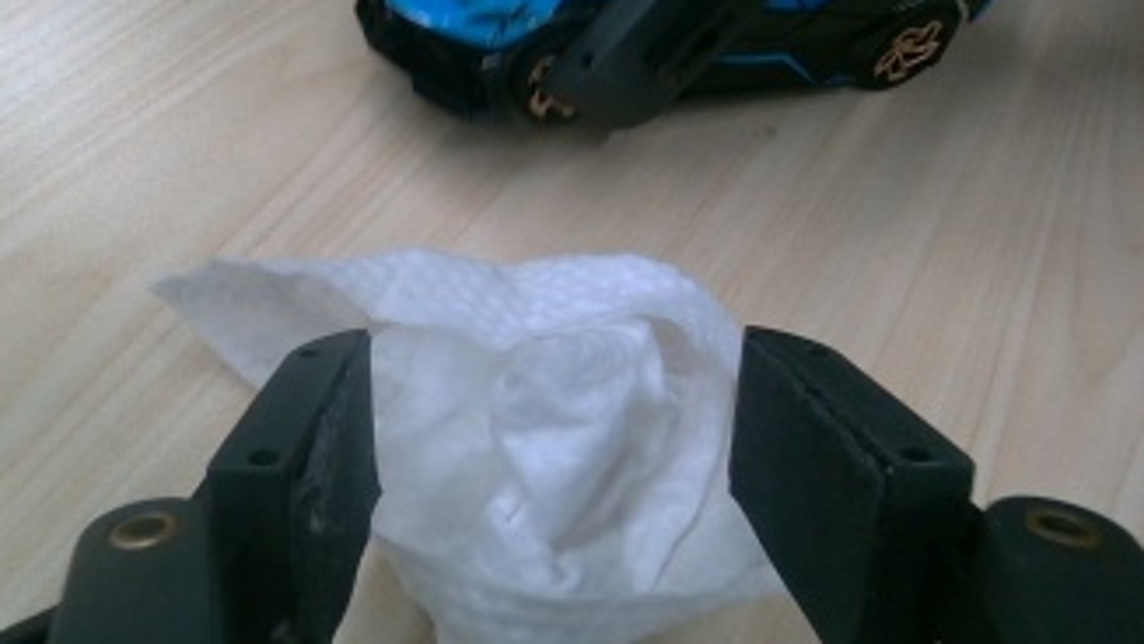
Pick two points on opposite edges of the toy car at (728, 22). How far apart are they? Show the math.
Actual size ≈ 14.2 cm
Endpoints: (362, 22), (963, 22)
Size in pixels = 963 - 362 = 601 px
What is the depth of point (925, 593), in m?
0.068
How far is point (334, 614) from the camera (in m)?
0.074
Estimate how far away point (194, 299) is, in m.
0.137
